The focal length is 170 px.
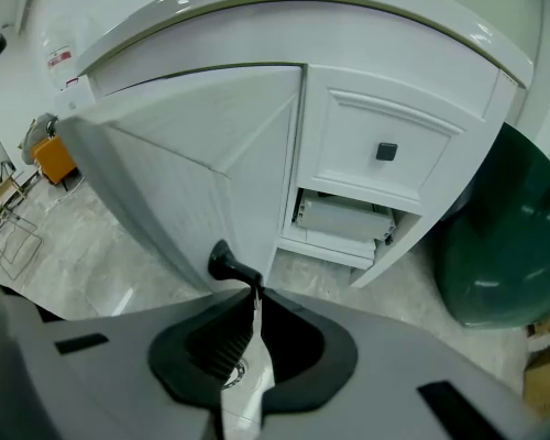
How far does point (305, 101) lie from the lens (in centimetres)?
21.7

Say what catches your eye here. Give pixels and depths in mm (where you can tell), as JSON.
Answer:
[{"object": "black handle", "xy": [227, 263]}, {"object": "black knob", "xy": [386, 153], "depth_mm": 224}, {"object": "dark green bin", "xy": [515, 230]}]

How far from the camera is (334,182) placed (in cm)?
30.4

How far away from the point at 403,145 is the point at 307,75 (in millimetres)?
181

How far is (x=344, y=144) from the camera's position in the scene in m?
0.247

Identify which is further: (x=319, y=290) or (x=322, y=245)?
(x=319, y=290)

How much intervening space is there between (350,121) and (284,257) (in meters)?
0.579

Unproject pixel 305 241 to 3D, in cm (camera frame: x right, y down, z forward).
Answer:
(9.4, 6.7, 51.6)

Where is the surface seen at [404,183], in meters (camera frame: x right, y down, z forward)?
(0.236, -0.063, 0.260)

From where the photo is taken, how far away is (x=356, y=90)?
0.180 metres

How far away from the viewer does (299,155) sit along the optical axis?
28.8 centimetres

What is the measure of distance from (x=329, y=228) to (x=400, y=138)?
0.965 ft

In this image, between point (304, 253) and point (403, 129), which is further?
point (304, 253)

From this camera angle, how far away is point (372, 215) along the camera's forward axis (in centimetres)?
38.5

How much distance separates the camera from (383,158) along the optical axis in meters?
0.231

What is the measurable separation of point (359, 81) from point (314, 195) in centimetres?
26.9

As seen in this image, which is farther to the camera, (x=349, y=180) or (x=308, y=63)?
(x=349, y=180)

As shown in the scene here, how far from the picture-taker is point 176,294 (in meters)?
0.578
